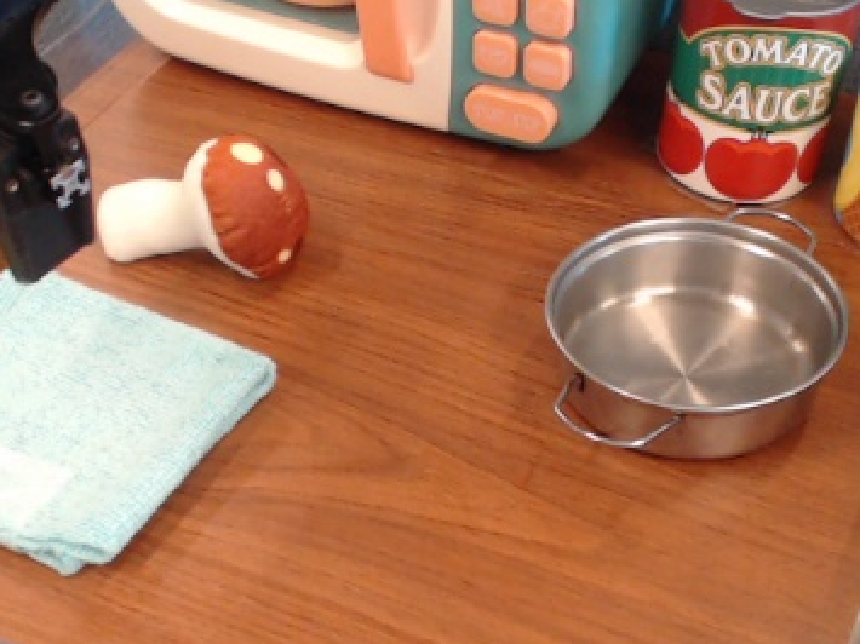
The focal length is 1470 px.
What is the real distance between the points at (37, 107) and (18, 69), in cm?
1.7
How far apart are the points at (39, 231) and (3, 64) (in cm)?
5.1
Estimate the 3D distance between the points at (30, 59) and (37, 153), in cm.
2.4
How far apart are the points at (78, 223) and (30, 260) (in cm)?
2.1
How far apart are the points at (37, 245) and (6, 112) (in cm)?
5.5
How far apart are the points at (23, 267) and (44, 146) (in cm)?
4.7
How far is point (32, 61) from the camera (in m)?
0.38
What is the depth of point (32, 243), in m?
0.40
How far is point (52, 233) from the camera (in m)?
0.41
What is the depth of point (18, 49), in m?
0.38
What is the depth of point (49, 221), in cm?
41.2
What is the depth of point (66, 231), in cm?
41.9
